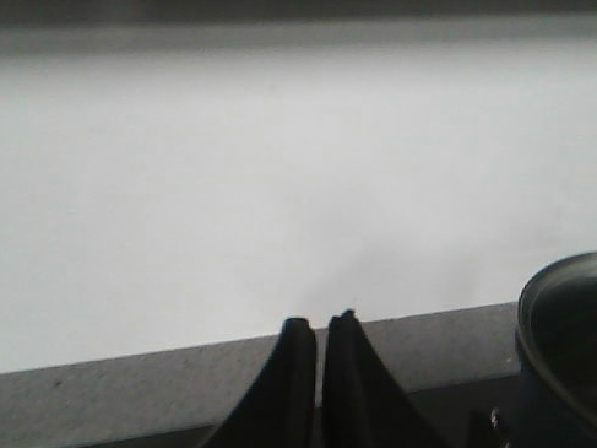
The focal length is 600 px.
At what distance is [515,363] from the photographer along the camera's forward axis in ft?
1.674

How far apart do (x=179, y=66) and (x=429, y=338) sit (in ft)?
1.033

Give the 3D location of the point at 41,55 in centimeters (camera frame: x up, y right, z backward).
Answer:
(11.2, -17.1, -40.7)

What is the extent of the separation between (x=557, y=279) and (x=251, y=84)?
0.249m

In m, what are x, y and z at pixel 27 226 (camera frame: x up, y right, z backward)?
(-0.001, -0.198, -0.455)

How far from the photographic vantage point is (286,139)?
470mm

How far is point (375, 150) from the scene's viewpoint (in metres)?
0.491

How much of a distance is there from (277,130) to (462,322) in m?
0.254

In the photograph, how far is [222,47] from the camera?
0.430m

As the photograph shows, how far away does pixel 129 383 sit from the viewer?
0.495 metres

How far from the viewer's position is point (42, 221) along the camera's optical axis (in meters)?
0.456

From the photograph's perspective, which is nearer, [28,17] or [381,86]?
[28,17]

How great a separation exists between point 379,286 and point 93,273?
24.3cm

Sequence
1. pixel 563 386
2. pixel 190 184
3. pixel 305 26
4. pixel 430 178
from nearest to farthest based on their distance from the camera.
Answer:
pixel 563 386, pixel 305 26, pixel 190 184, pixel 430 178

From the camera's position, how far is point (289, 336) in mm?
102

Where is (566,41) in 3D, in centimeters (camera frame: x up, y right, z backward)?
(15.1, 22.2, -48.7)

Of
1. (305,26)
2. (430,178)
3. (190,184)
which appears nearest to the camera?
(305,26)

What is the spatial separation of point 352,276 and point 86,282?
22.1 centimetres

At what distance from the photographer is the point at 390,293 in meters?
0.557

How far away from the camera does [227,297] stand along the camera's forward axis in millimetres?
522

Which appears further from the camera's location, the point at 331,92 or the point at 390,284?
the point at 390,284

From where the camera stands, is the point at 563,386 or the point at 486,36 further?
the point at 486,36

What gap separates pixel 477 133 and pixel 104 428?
1.212 ft
